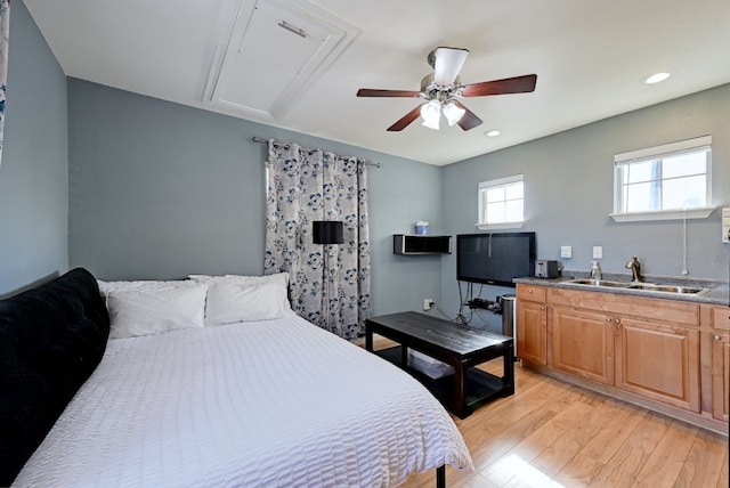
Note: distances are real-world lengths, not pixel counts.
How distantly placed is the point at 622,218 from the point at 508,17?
221cm

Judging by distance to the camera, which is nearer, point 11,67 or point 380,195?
point 11,67

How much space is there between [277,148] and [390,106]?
1257mm

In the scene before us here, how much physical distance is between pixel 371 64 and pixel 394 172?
2100 mm

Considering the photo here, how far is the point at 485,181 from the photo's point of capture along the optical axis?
3.97 m

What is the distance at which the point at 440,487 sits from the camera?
1.34 metres

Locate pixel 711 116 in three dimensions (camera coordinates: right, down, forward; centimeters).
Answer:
(271, -100, 230)

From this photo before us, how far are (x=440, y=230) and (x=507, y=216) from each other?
103 centimetres

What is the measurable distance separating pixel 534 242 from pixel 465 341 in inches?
68.5

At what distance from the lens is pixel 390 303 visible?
3996 mm

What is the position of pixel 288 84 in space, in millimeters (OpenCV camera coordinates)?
(-607, -1253, 2309)

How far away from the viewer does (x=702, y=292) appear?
209cm

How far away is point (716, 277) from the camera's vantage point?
221cm

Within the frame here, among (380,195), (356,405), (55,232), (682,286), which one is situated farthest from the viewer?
(380,195)

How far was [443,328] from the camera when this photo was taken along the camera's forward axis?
8.81 feet

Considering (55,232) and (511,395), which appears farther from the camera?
(511,395)

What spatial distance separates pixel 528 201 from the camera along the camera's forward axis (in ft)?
11.5

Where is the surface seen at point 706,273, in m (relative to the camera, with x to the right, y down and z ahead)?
(2.71, 0.23, 2.33)

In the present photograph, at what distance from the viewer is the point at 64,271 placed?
2156mm

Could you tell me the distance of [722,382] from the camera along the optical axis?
186 centimetres

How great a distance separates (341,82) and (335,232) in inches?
53.7

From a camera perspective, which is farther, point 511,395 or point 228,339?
point 511,395

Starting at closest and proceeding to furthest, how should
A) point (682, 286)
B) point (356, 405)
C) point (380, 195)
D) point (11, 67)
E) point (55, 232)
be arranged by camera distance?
1. point (356, 405)
2. point (11, 67)
3. point (55, 232)
4. point (682, 286)
5. point (380, 195)
